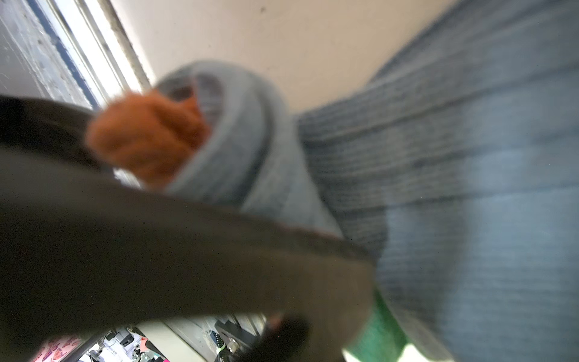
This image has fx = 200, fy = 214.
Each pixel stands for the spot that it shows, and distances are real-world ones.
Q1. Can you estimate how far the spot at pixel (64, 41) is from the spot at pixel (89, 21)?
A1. Best guess: 37 millimetres.

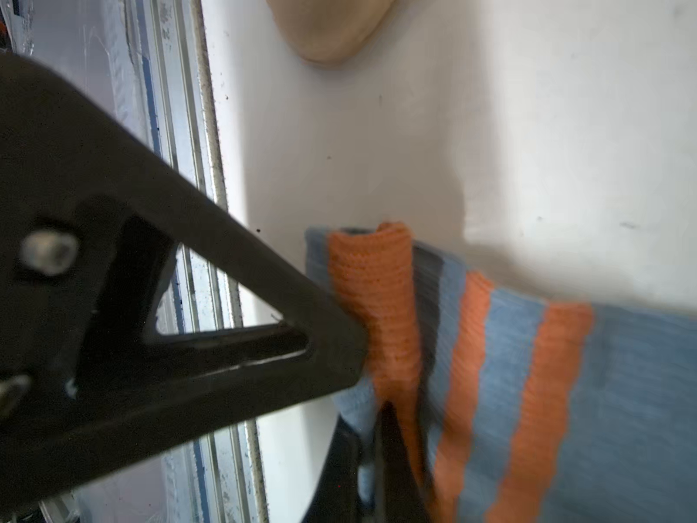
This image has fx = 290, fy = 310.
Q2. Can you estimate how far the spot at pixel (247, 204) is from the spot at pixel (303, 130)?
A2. Best guess: 50 millimetres.

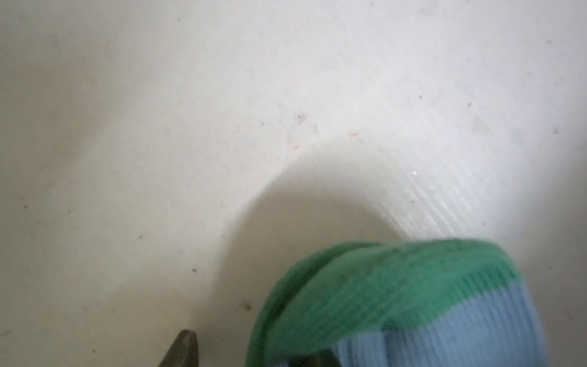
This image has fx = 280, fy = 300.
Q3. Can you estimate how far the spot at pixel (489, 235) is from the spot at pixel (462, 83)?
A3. Best guess: 50 millimetres.

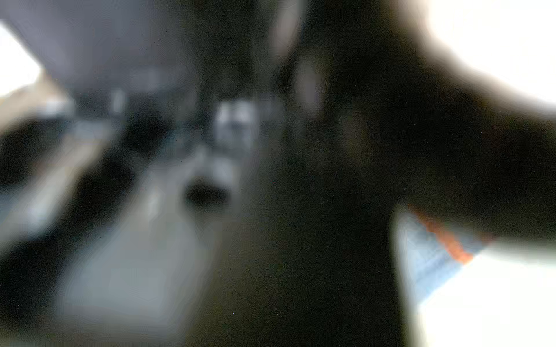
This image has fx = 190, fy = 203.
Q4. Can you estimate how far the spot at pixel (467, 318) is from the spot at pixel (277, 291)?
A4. Best guess: 118 millimetres.

